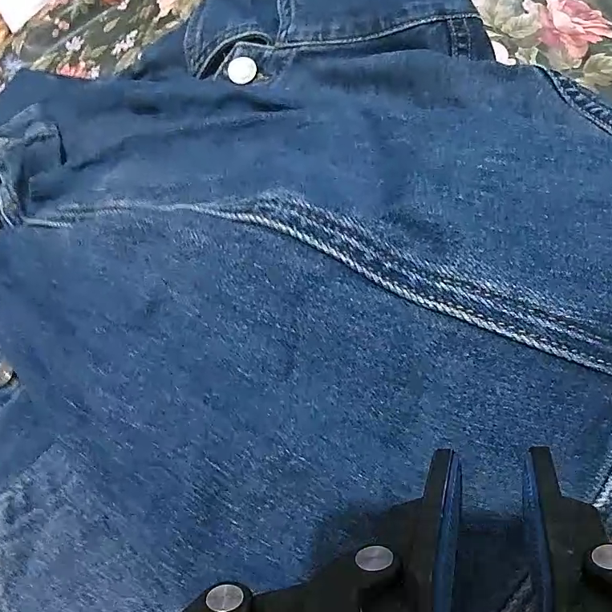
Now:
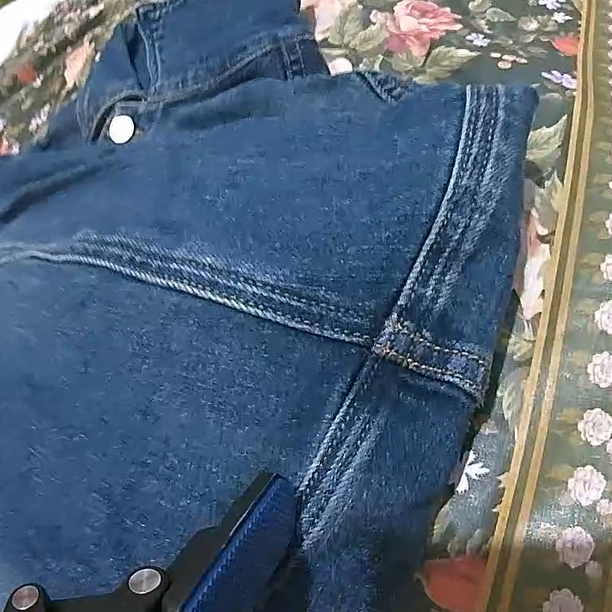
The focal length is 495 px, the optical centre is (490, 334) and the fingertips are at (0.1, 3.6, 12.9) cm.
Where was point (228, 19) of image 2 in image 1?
out of view
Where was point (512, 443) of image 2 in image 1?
out of view
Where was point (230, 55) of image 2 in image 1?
[386, 17]
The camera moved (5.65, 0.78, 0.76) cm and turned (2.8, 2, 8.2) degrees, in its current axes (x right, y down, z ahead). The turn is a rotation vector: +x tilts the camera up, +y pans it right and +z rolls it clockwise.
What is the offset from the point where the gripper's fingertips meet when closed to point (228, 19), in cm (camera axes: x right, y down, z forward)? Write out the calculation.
Match in image 1: out of view, so can't triangulate
Depth: about 20.3 cm
Right of the camera: about -14.4 cm
Down from the camera: about -17.3 cm
Offset = (right, down, depth) - fingertips = (-14.4, -17.3, 20.3) - (0.1, 3.6, 12.9) = (-14.5, -20.9, 7.4) cm
Between the fingers? no
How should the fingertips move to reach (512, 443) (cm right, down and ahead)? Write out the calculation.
Match in image 1: out of view, so can't triangulate
Depth: about 14.9 cm
Right of the camera = (x - centre x) * depth / focal length = (512 - 490) * 14.9 / 495 = 0.7 cm
Down from the camera = (y - centre y) * depth / focal length = (443 - 334) * 14.9 / 495 = 3.3 cm
Offset = (right, down, depth) - fingertips = (0.7, 3.3, 14.9) - (0.1, 3.6, 12.9) = (0.6, -0.3, 2.0) cm
Between the fingers? no
